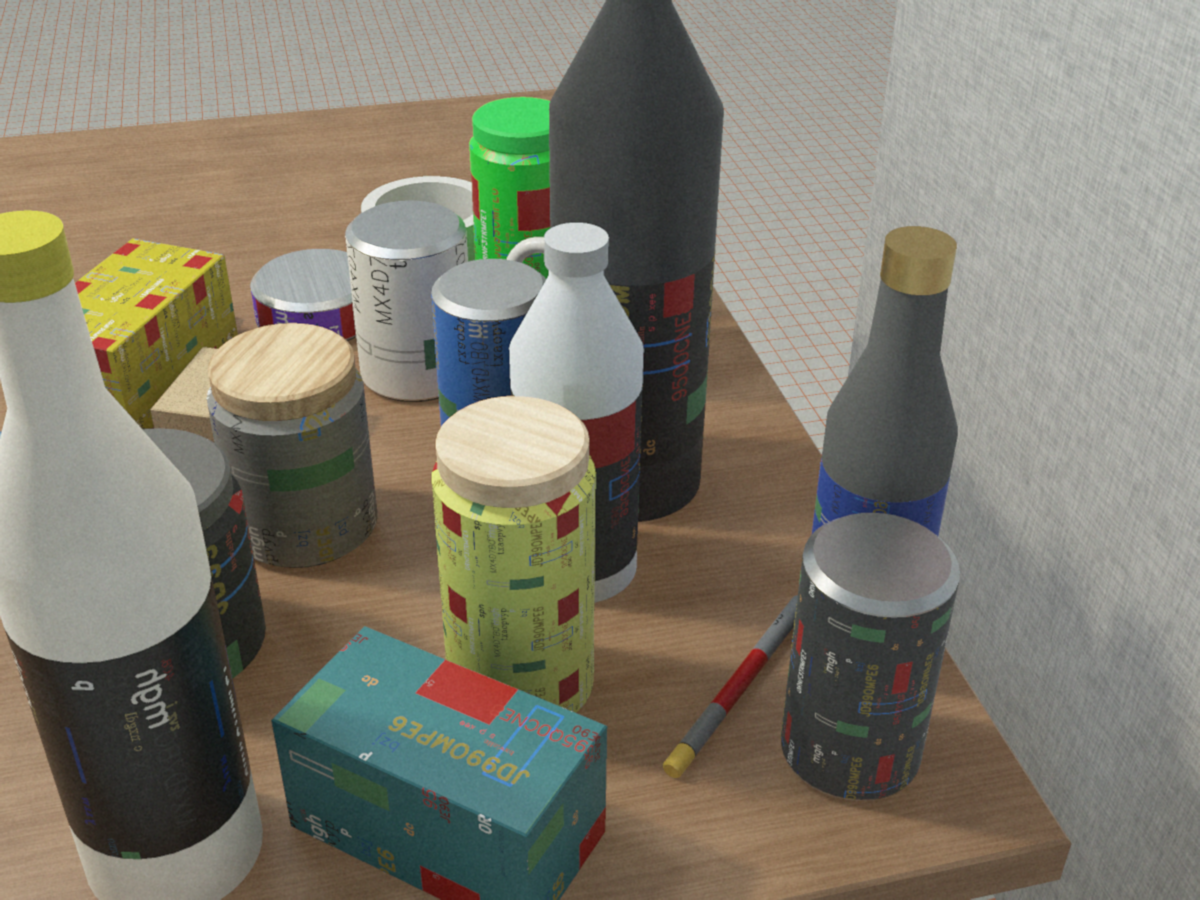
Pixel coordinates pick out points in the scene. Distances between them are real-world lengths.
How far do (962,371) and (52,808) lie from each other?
0.968 metres

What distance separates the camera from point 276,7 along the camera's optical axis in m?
3.651

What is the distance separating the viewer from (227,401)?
0.712 metres

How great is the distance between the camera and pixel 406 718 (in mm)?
588

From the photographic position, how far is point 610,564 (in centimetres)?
73.9

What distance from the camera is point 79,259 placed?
1053 mm

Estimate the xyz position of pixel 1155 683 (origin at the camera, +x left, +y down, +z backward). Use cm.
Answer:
(-44.0, 18.5, -111.0)

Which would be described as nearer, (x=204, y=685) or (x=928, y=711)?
(x=204, y=685)

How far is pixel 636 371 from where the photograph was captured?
0.684 meters

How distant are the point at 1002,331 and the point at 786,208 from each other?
1505mm

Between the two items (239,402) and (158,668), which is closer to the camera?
(158,668)

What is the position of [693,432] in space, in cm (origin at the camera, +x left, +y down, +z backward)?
(-5.3, -1.0, -79.1)

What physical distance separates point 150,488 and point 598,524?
0.277 metres

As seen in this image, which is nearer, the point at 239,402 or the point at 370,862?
the point at 370,862

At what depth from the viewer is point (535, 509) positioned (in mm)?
594

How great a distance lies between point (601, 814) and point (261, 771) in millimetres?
164

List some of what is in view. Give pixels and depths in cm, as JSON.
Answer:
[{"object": "jar", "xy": [518, 546], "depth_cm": 59.9}, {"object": "can", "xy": [400, 292], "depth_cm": 85.1}]

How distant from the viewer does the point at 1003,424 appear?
129.3cm
